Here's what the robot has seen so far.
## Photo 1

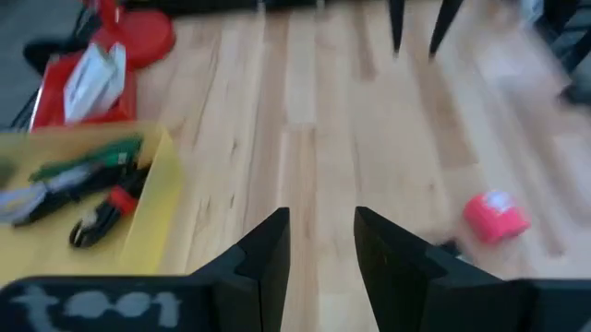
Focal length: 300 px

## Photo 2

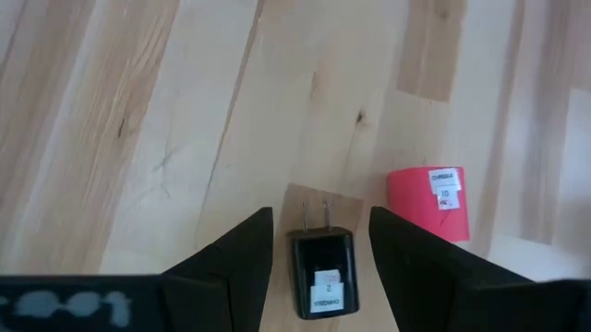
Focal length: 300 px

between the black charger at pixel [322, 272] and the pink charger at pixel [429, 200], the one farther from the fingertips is the pink charger.
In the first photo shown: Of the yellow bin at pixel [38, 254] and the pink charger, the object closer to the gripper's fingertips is the pink charger.
